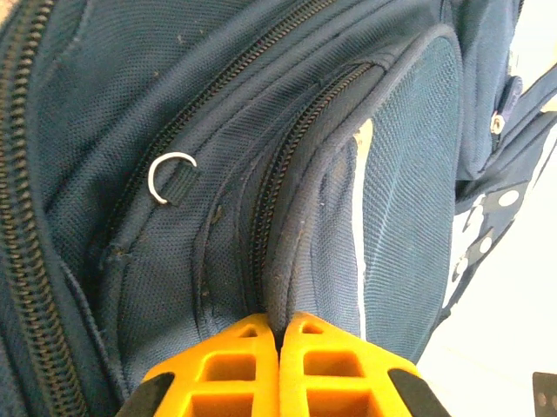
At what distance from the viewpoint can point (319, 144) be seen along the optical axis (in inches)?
3.37

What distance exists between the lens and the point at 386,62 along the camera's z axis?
0.327ft

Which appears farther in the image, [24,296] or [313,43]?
[313,43]

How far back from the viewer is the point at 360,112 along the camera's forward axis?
9.2cm

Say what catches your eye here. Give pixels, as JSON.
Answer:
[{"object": "small metal ring", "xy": [170, 176]}]

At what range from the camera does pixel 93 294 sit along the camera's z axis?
0.089 m

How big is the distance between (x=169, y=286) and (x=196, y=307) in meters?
0.010

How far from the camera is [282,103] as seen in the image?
103 millimetres

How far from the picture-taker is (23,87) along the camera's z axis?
65 mm

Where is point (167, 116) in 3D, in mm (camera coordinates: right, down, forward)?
(-30, -25, 93)

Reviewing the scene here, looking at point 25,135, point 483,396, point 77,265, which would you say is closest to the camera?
point 25,135

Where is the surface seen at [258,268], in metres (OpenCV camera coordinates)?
(-0.004, 0.016, 0.090)

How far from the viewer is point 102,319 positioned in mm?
89

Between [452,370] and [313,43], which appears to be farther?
[452,370]

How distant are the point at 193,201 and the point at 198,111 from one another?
0.082 feet

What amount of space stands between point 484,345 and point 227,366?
72.0 cm

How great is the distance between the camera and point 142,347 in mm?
94
